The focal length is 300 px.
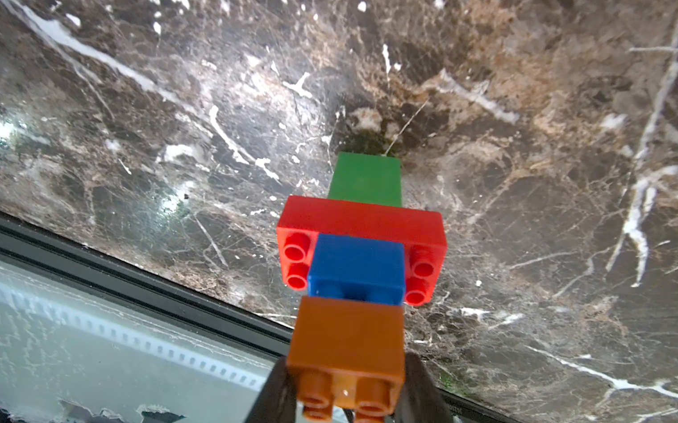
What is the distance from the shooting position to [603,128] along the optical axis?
0.429 ft

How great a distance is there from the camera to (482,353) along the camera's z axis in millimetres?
253

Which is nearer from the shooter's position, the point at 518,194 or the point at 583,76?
the point at 583,76

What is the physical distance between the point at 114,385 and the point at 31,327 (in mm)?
124

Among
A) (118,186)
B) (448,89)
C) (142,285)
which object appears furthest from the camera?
(142,285)

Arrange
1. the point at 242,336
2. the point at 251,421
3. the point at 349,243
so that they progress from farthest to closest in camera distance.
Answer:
the point at 242,336 > the point at 349,243 > the point at 251,421

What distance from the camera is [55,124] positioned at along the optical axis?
0.561 ft

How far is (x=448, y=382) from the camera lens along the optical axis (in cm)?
29.0

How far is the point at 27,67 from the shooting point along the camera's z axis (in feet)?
0.50

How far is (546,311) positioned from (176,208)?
0.26m

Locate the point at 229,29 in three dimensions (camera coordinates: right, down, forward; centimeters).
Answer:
(-4.7, -7.4, 12.9)

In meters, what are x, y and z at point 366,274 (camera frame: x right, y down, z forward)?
(0.009, 0.019, 0.101)

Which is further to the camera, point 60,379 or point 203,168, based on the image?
point 60,379

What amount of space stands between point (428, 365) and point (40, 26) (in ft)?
1.09

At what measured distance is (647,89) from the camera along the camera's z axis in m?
0.12

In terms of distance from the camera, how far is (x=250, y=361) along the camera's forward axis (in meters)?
0.30

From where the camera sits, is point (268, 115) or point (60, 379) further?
point (60, 379)

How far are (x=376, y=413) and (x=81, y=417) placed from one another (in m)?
0.64

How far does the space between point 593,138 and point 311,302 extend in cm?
14.5

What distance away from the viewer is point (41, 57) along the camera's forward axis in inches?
5.84

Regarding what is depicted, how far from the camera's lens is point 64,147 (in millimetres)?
180

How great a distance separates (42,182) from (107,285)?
98 mm

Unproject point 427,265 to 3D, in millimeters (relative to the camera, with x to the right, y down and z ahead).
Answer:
(34, 19, 116)
